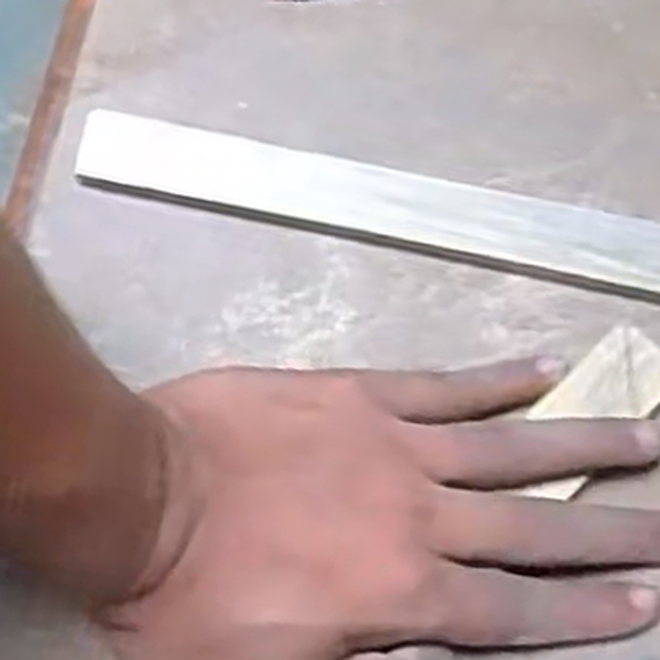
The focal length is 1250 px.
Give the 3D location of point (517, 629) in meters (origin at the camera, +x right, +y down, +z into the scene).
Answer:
(0.057, 0.091, 0.375)

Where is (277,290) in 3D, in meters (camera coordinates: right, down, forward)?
(-0.018, -0.013, 0.428)

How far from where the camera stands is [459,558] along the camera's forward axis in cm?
37.3

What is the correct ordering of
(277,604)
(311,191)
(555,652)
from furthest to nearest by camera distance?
(311,191) > (555,652) > (277,604)

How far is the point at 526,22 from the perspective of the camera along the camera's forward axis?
0.467 metres

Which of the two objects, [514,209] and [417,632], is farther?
[514,209]

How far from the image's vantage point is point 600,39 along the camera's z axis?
46.8 centimetres

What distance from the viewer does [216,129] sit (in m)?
0.440

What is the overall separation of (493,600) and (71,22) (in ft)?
0.823

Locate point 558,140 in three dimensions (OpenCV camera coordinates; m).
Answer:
(0.082, -0.068, 0.450)

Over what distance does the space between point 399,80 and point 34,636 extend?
0.746 ft

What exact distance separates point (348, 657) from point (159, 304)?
0.457ft

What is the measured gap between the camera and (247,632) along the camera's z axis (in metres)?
0.345

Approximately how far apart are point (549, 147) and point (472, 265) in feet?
0.182

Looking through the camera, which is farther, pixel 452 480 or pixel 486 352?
pixel 486 352

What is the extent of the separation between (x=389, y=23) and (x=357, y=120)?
0.044 meters

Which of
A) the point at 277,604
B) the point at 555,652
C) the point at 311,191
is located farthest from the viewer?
the point at 311,191

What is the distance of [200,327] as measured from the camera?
0.425 m

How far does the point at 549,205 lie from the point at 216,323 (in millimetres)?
123

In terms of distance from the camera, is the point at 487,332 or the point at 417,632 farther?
the point at 487,332

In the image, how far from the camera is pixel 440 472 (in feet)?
1.244

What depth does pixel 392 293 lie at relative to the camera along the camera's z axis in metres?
0.428

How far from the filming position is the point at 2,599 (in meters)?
0.389
